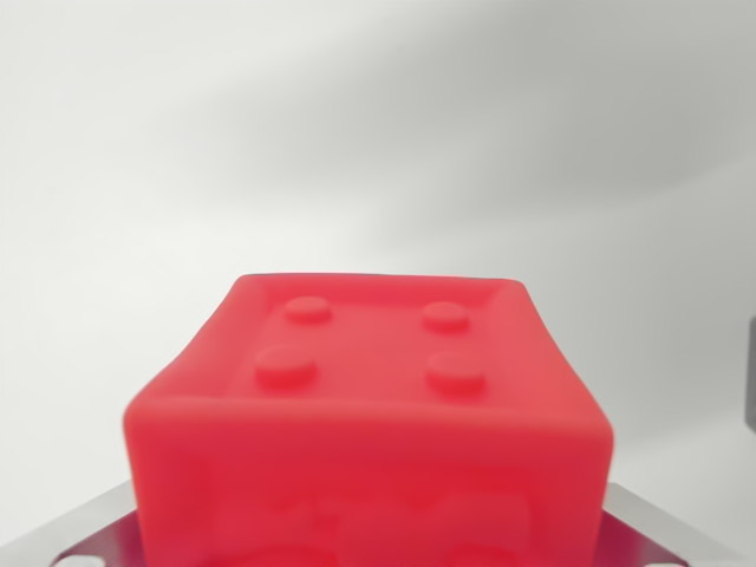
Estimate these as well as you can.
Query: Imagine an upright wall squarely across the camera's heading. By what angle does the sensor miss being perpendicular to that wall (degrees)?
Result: Approximately 17°.
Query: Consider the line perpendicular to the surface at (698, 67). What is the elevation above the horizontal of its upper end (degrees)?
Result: Approximately 90°.
